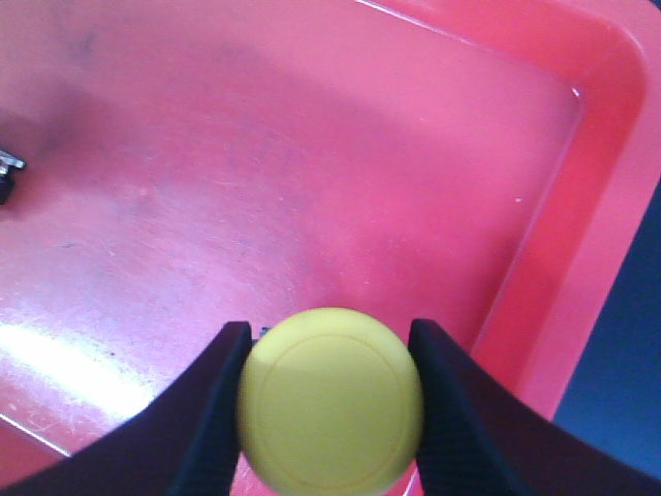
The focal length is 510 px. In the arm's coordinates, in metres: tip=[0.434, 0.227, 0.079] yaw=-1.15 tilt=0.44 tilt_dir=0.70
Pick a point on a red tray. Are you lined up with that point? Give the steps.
Red tray: at (446, 160)
Where the gripper would land: (329, 358)
Error right in the picture ≈ 0.038 m
Error up in the picture ≈ 0.065 m
Picture right, in the arm's axes = (cos(yaw), sin(yaw)) = (cos(-1.15), sin(-1.15)) = (0.408, -0.913)
Picture up, in the arm's axes = (-sin(yaw), cos(yaw)) = (0.913, 0.408)
Move = error right × picture right + error up × picture up = 0.038 × (0.408, -0.913) + 0.065 × (0.913, 0.408) = (0.075, -0.008) m
Goal = tip + move = (0.434, 0.227) + (0.075, -0.008) = (0.509, 0.219) m
Distance to move = √(0.075² + (-0.008)²) = 0.075 m
Lined up (within 0.02 m)? 0.075 ≥ 0.02, so no
